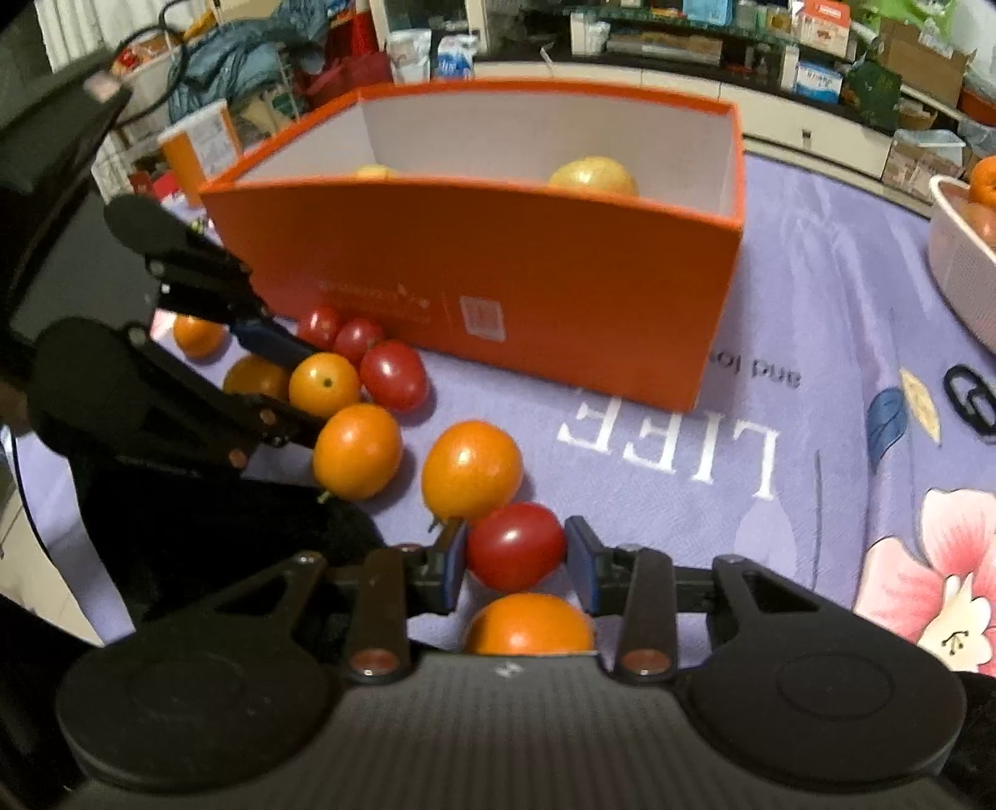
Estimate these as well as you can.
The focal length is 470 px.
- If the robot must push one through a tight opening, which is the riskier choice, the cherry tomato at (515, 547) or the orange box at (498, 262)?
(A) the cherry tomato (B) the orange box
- (B)
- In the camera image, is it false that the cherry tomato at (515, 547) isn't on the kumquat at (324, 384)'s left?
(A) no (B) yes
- (A)
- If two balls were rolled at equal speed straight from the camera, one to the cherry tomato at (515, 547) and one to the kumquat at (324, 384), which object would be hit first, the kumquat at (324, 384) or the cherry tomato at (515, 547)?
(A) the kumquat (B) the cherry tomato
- (B)
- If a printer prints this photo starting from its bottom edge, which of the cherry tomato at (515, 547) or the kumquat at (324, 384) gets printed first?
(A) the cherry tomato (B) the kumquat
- (A)
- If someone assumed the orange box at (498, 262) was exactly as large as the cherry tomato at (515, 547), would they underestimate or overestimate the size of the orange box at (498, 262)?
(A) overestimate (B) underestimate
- (B)
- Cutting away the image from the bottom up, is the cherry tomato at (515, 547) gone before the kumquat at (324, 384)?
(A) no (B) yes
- (B)
